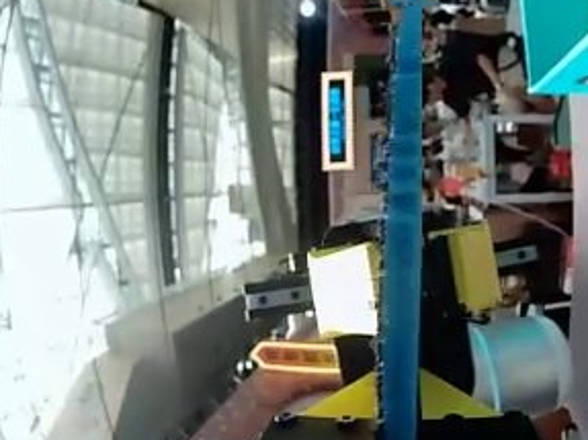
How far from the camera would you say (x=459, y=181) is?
268.9 centimetres

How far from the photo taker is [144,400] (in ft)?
16.018

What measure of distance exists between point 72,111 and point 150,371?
3.358 metres

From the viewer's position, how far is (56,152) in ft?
15.243

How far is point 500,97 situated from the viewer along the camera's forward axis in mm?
2544

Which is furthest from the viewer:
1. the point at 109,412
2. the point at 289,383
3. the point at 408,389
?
the point at 289,383

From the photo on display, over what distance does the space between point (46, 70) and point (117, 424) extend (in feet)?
13.867

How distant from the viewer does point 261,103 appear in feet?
21.744

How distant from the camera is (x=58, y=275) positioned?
174.48 inches

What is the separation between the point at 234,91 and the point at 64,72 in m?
2.633

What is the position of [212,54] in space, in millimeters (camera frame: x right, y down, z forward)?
(-1355, -2491, 6236)

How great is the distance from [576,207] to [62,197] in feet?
17.077

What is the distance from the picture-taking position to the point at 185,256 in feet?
20.812

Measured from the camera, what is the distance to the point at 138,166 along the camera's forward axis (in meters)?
5.791

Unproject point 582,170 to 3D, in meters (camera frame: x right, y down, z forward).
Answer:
(0.539, -0.095, 0.680)

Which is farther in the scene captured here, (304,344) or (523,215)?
(304,344)

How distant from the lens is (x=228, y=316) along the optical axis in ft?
21.136

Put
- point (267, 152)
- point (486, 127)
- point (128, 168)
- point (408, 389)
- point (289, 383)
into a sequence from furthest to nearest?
point (267, 152) → point (128, 168) → point (289, 383) → point (486, 127) → point (408, 389)

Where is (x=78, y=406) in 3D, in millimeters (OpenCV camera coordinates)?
(-2547, 2022, 4126)

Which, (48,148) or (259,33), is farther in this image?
(259,33)

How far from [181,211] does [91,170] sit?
166.3cm

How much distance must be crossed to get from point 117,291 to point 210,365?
5.659 feet

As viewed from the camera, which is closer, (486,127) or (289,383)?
(486,127)
